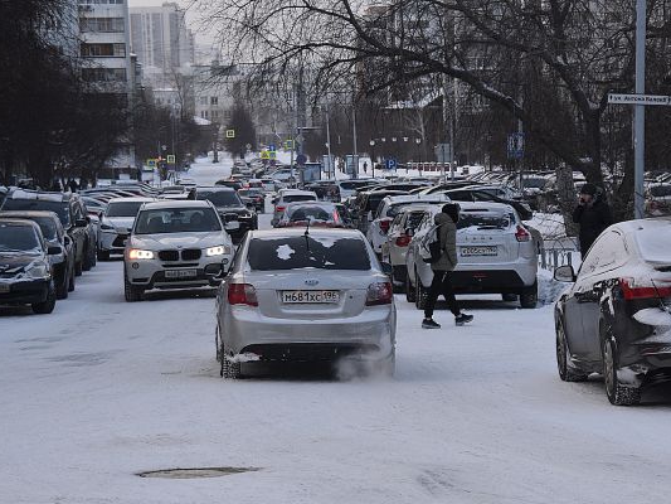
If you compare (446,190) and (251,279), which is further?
(446,190)

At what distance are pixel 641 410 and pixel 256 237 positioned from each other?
188 inches

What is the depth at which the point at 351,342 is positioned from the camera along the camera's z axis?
550 inches

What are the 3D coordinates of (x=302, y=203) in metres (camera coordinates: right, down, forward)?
(-0.86, -1.27, 41.25)

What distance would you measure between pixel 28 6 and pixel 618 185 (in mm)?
12178

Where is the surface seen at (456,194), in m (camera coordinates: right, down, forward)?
(3.33, -1.58, 43.36)

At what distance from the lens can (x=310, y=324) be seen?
45.7ft

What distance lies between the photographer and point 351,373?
14618mm

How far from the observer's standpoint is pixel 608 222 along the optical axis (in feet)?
73.7

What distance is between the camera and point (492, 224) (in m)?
23.6

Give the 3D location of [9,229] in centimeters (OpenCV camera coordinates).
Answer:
(-514, -35, 2478)

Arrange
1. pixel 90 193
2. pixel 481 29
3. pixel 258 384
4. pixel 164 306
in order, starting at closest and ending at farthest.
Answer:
pixel 258 384 < pixel 164 306 < pixel 481 29 < pixel 90 193

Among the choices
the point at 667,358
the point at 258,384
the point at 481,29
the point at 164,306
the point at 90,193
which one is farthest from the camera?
the point at 90,193

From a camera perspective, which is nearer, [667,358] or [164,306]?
[667,358]

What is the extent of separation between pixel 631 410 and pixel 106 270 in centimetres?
2815

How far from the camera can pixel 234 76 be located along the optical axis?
3424 cm

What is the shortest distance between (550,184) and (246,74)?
976 inches

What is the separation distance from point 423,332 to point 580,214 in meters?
3.79

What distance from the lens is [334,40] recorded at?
33094mm

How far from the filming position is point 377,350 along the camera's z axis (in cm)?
1408

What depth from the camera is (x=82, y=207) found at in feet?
127

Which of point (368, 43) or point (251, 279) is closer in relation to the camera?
point (251, 279)

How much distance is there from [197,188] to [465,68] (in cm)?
2222
